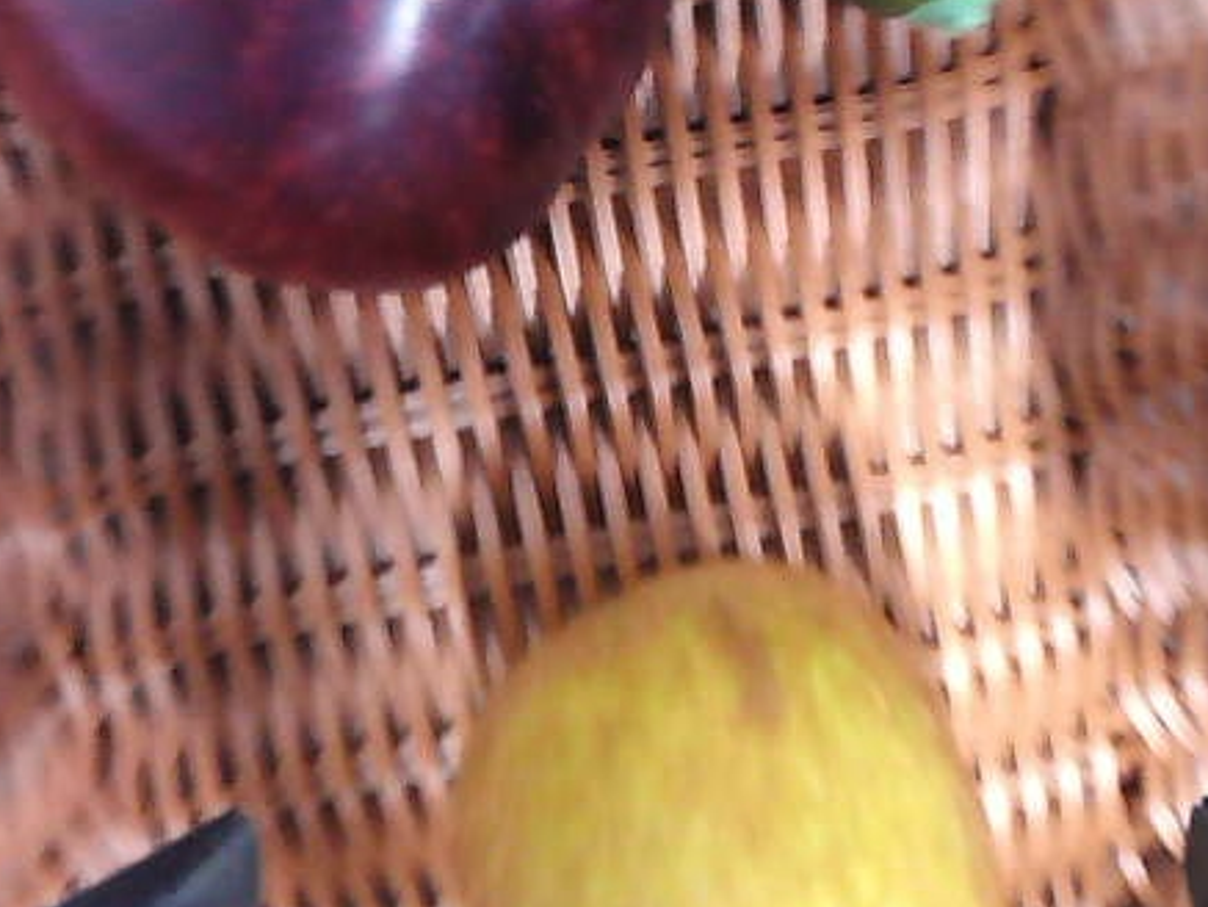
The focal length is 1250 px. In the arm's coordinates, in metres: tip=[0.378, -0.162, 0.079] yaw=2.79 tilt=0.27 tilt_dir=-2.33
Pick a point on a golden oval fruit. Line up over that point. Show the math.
Golden oval fruit: pixel (736, 883)
Going straight down, the gripper lands at: (739, 839)
Offset right in the image ≈ 0.000 m
Offset up in the image ≈ -0.002 m
Image right, in the arm's axes = (cos(yaw), sin(yaw)) = (cos(2.79), sin(2.79)) = (-0.939, 0.344)
Image up, in the arm's axes = (-sin(yaw), cos(yaw)) = (-0.344, -0.939)
Move = offset right × image right + offset up × image up = 0.000 × (-0.939, 0.344) + (-0.002) × (-0.344, -0.939) = (0.001, 0.002) m
Goal = tip + move = (0.378, -0.162) + (0.001, 0.002) = (0.379, -0.160) m
Length of the move = √(0.001² + 0.002²) = 0.002 m
Already lined up (within 0.02 m)? 0.002 < 0.02, so yes
